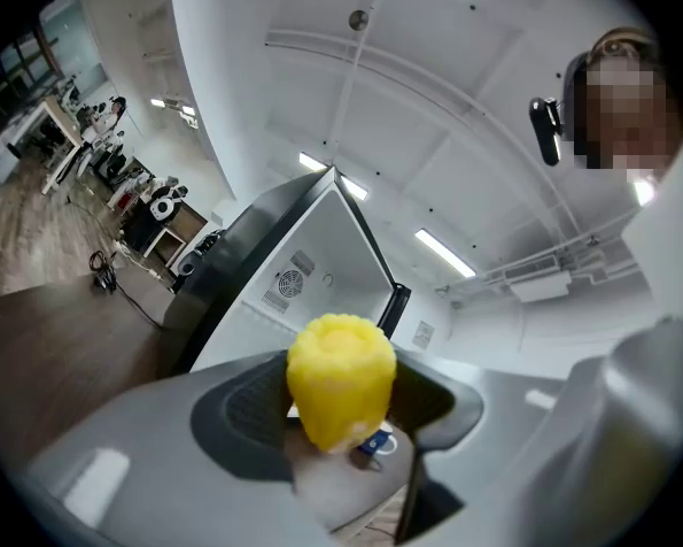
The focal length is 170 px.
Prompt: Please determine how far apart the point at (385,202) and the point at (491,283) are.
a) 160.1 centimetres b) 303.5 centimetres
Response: b

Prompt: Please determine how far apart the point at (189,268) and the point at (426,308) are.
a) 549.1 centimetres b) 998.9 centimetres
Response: a

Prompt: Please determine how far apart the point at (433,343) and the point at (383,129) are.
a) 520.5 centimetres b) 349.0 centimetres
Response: a

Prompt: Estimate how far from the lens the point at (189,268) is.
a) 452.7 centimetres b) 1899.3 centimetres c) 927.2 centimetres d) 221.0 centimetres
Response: d

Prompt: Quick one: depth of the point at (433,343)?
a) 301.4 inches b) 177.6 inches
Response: b

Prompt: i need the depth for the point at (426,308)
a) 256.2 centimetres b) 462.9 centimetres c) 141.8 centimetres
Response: b

